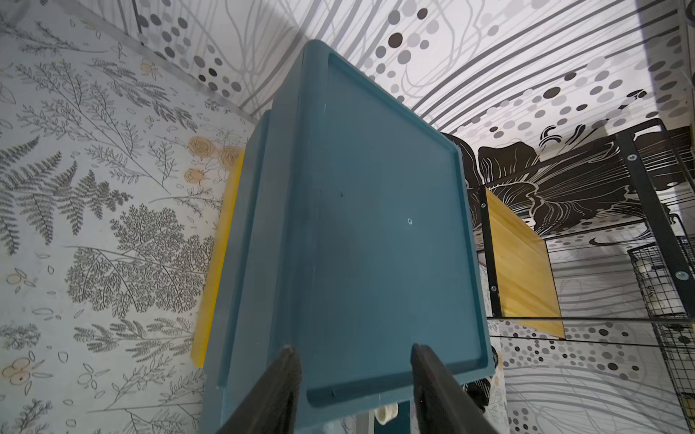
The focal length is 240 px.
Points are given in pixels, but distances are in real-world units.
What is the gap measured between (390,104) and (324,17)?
15.7 cm

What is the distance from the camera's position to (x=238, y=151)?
1.117ft

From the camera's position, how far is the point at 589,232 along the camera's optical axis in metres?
0.573

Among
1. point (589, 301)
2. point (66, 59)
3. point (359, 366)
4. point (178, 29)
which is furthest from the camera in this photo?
point (589, 301)

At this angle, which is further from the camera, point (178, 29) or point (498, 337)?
point (498, 337)

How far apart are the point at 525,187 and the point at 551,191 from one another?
5.1cm

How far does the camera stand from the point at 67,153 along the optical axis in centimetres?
23.1

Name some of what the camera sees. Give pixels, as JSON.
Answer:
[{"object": "yellow strip", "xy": [218, 262]}]

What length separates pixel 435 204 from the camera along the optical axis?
0.213 metres

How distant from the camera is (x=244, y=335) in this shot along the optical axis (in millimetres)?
135

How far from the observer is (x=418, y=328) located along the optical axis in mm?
161

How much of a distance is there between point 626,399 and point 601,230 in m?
0.369

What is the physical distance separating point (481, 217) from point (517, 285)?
0.124 meters

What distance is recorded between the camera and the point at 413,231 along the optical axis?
184 millimetres

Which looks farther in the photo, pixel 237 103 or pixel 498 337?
pixel 498 337

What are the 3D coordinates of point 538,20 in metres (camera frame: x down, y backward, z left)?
(-0.197, -0.257, -0.198)

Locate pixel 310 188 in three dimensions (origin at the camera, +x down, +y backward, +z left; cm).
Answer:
(-1.5, -13.2, 2.3)

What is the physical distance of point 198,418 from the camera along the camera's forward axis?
0.813ft
